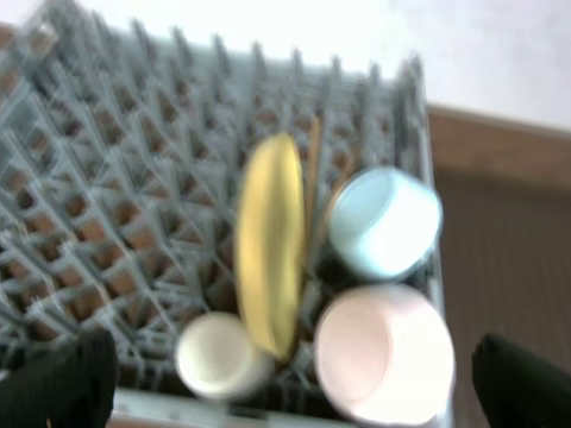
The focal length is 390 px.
> In the real world, how wide is the cup at pixel (384,224)? Round it.
About 11 cm across.
> The cup at pixel (384,224) — depth? Round it.
It's 35 cm away.
